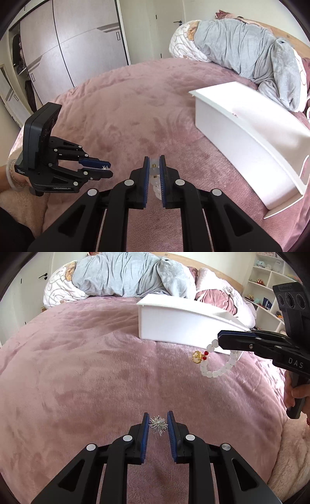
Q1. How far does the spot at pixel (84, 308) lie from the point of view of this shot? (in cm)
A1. 41.9cm

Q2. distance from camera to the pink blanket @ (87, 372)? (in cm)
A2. 18.8cm

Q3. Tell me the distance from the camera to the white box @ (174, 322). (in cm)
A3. 24.0cm

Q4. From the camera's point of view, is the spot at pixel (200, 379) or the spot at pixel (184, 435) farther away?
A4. the spot at pixel (200, 379)

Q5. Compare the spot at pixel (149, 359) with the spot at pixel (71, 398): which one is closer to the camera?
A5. the spot at pixel (71, 398)

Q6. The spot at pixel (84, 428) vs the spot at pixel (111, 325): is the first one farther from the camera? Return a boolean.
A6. false

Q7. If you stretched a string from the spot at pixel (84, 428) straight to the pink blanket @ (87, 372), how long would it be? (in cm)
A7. 10.5cm

